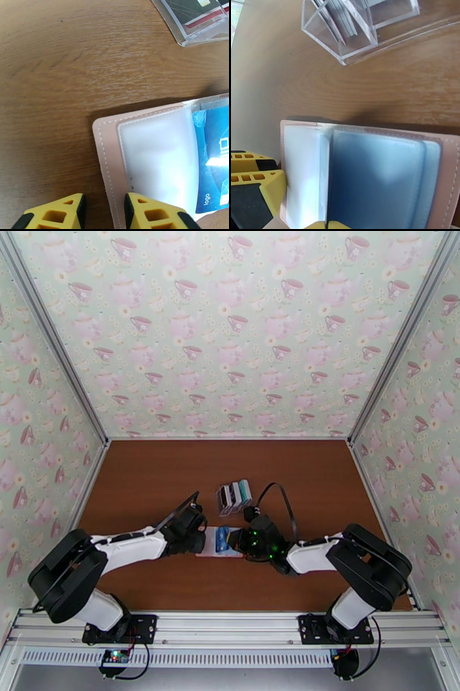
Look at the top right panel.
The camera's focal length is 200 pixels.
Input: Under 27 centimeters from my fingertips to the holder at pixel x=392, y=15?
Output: Yes.
